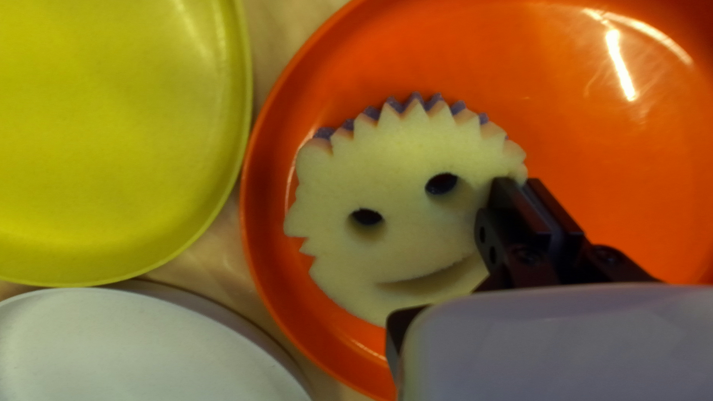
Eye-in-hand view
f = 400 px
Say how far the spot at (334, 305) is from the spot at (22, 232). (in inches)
I'd say 7.1 in.
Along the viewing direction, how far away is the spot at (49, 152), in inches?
Approximately 8.0 in.
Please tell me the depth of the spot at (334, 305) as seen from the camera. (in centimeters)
Close to 23.5 cm.
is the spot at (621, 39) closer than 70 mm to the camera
no
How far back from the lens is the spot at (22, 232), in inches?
Approximately 8.8 in.
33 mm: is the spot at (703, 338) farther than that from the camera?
yes
